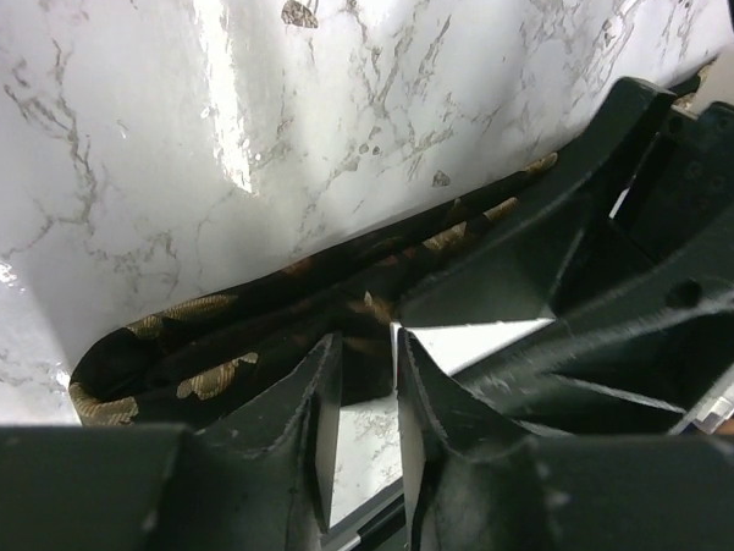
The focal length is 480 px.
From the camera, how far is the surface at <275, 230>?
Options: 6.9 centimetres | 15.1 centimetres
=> 15.1 centimetres
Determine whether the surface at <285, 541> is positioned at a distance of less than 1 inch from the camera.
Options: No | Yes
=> No
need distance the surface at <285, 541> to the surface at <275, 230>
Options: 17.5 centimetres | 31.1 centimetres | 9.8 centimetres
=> 9.8 centimetres
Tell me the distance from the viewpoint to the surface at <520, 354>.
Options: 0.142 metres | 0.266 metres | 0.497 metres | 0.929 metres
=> 0.142 metres
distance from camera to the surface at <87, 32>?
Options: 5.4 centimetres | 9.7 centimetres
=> 9.7 centimetres
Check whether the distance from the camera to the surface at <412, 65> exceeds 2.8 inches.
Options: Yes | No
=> Yes
